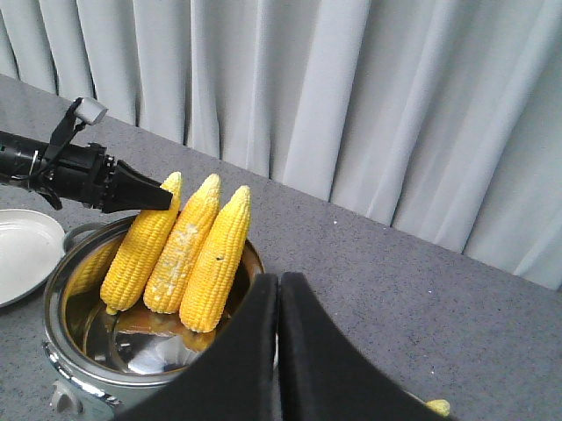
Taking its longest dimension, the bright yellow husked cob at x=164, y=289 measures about 17.8 centimetres.
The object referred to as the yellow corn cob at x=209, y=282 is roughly 17.9 centimetres long.
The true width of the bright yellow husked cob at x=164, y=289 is 4.1 centimetres.
